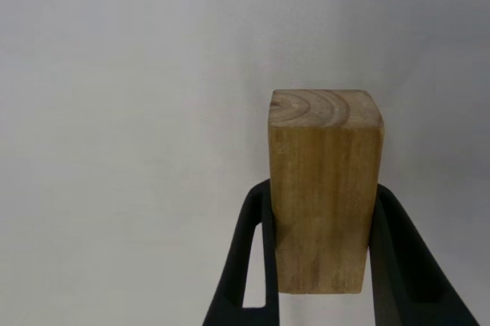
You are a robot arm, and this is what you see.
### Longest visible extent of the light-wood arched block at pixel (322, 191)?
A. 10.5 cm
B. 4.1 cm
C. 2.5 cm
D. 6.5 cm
D

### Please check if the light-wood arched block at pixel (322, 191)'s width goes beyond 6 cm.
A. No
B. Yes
A

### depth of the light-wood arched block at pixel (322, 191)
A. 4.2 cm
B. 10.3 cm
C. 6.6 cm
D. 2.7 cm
B

